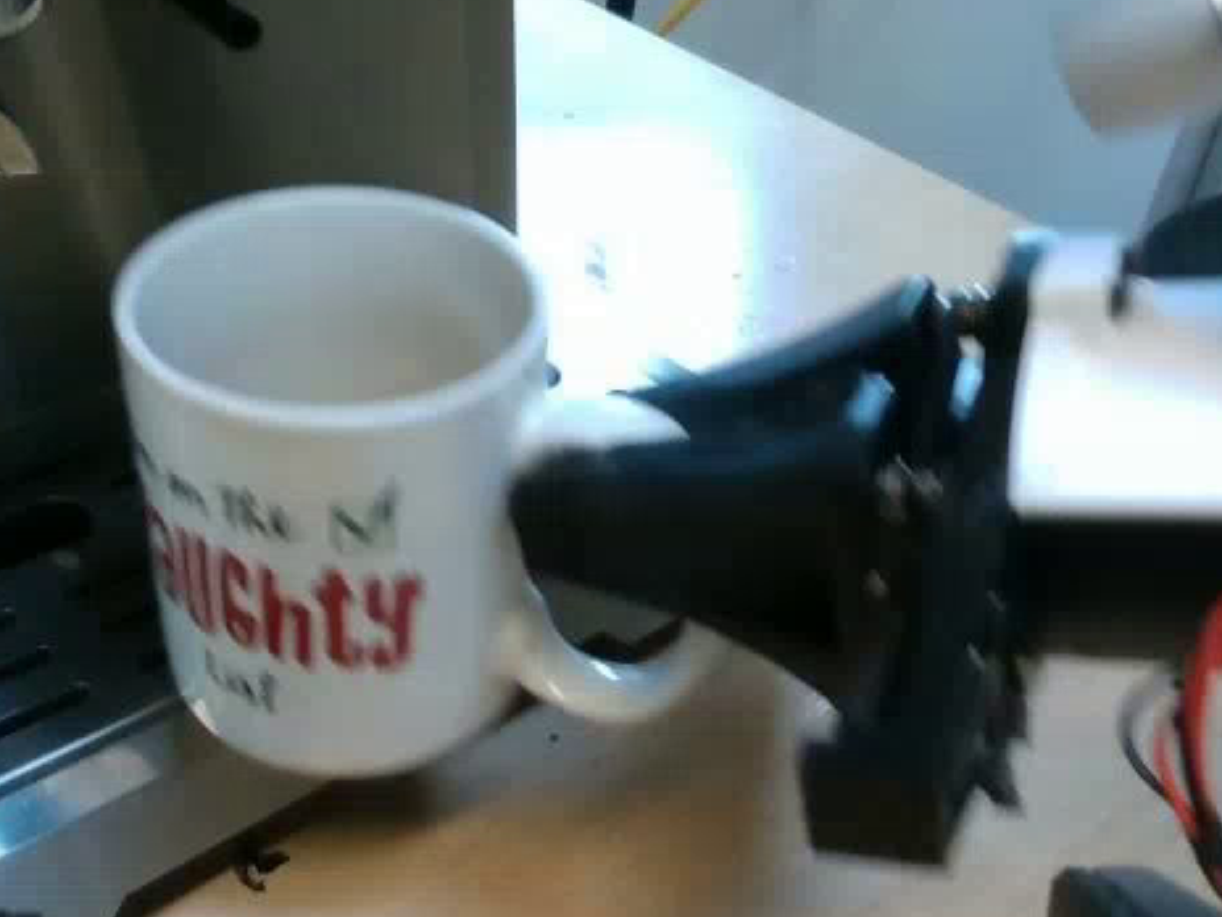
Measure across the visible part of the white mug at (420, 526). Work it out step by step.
True size ≈ 11.3 cm
Edges: (358, 189), (460, 738)
Apparent size = √((460 - 358)² + (738 - 189)²) = 558 px
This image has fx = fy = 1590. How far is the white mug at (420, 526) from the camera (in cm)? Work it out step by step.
Distance = focal length × true size / apparent size = 1590 × 11.3 / 558 = 32.2 cm
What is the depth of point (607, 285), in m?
0.626
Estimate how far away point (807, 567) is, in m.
0.253
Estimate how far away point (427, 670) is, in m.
0.311
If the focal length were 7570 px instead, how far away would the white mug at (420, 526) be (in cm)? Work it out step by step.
Distance = focal length × true size / apparent size = 7570 × 11.3 / 558 = 153.3 cm
